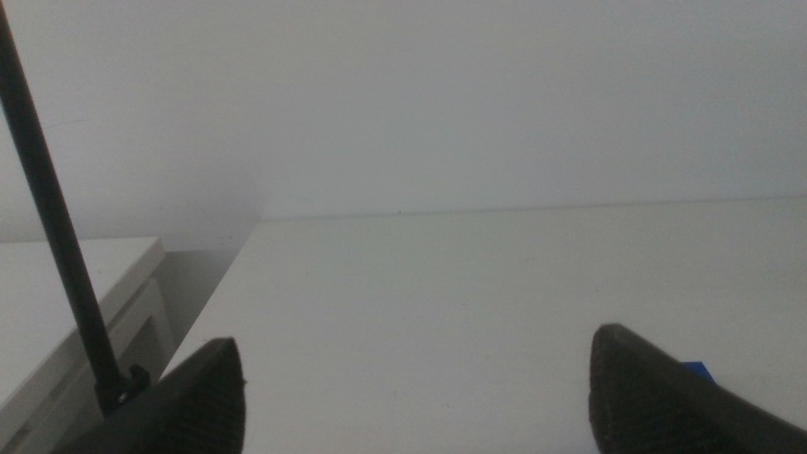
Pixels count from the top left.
Give the lateral move that would center the gripper on the thin black rod.
(A) 26.1 centimetres to the left
(B) 26.1 centimetres to the right
A
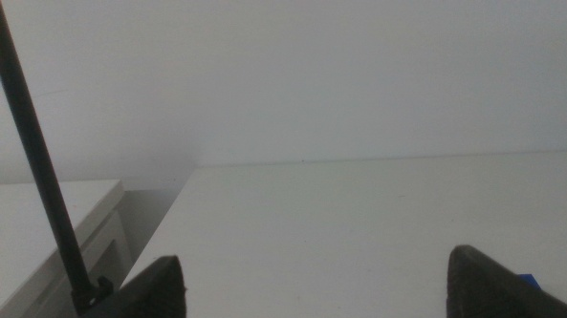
Give the lateral move that would center the gripper on the thin black rod.
(A) 26.1 centimetres to the left
(B) 26.1 centimetres to the right
A
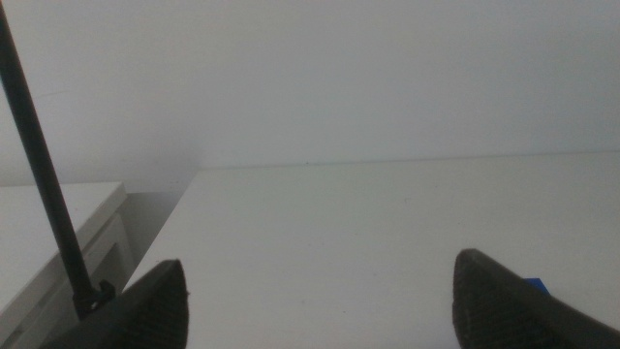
Give the lateral move that would center the gripper on the thin black rod.
(A) 26.1 centimetres to the right
(B) 26.1 centimetres to the left
B
